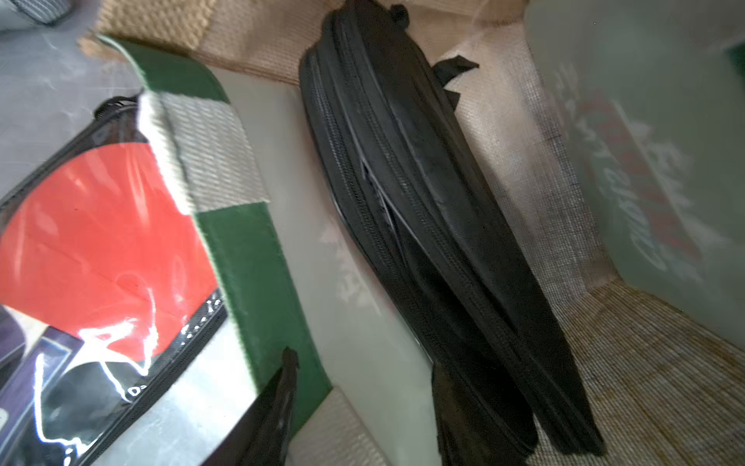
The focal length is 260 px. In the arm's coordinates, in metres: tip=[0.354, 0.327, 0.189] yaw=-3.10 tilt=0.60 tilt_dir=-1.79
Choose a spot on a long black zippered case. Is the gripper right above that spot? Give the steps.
Long black zippered case: at (428, 227)
Spot straight below the gripper: (339, 307)
Gap right in the picture ≈ 0.034 m
Gap up in the picture ≈ 0.055 m
Picture right, in the arm's axes = (cos(yaw), sin(yaw)) = (cos(-3.10), sin(-3.10)) = (-0.999, -0.042)
Picture up, in the arm's axes = (-sin(yaw), cos(yaw)) = (0.042, -0.999)
Move = gap right × picture right + gap up × picture up = 0.034 × (-0.999, -0.042) + 0.055 × (0.042, -0.999) = (-0.032, -0.056) m
Target = tip + move = (0.354, 0.327) + (-0.032, -0.056) = (0.322, 0.271) m
Distance to move = √((-0.032)² + (-0.056)²) = 0.064 m
Lined up (within 0.02 m)? 0.064 ≥ 0.02, so no
